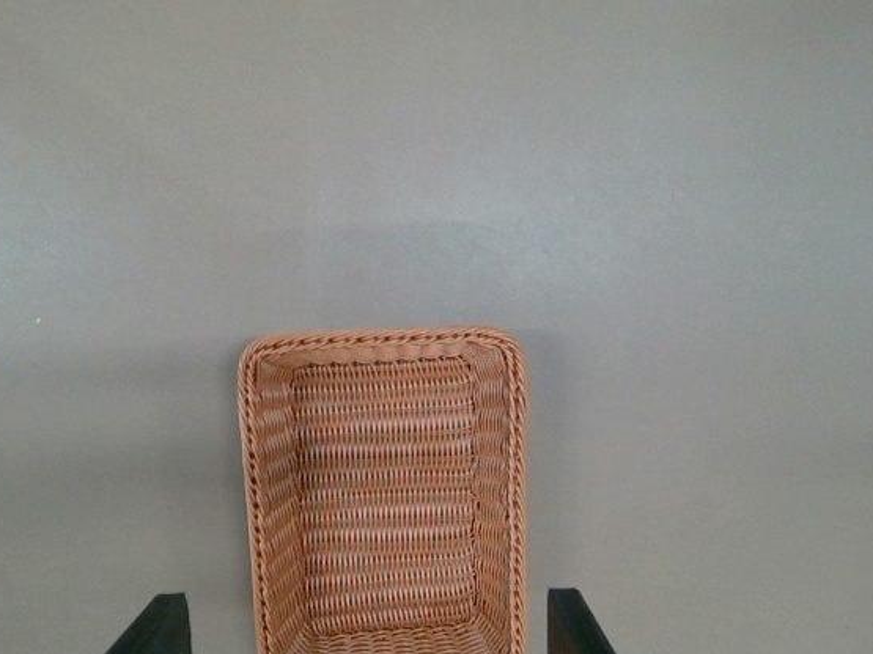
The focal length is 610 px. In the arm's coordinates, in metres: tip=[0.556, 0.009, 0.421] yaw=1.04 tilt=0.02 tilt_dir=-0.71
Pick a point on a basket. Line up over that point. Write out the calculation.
Basket: pixel (383, 436)
Where the gripper would land: (395, 385)
Offset right in the picture: about -0.012 m
Offset up in the picture: about -0.049 m
Picture right, in the arm's axes = (cos(yaw), sin(yaw)) = (cos(1.04), sin(1.04)) = (0.506, 0.862)
Picture up, in the arm's axes = (-sin(yaw), cos(yaw)) = (-0.862, 0.506)
Move = offset right * picture right + offset up * picture up = -0.012 * (0.506, 0.862) + (-0.049) * (-0.862, 0.506) = (0.036, -0.035) m
Goal = tip + move = (0.556, 0.009) + (0.036, -0.035) = (0.592, -0.026) m
Length of the move = sqrt(0.036^2 + (-0.035)^2) = 0.050 m
Lined up before the move (within 0.02 m)? 0.050 >= 0.02, so no
